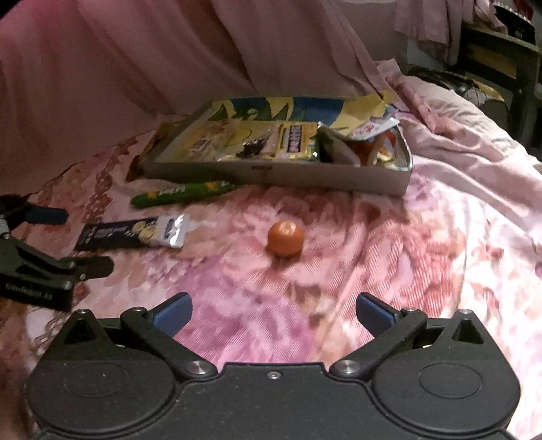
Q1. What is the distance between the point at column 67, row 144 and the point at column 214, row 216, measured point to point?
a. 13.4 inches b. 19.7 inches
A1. b.

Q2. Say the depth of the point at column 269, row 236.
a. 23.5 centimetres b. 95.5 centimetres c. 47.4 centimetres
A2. a.

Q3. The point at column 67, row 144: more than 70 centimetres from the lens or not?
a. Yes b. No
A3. b.

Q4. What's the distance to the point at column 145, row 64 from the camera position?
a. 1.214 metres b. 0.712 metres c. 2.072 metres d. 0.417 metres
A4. d.

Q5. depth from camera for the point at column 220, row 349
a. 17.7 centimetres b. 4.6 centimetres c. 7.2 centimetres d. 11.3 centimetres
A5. a.

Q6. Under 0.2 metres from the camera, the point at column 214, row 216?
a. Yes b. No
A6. b.

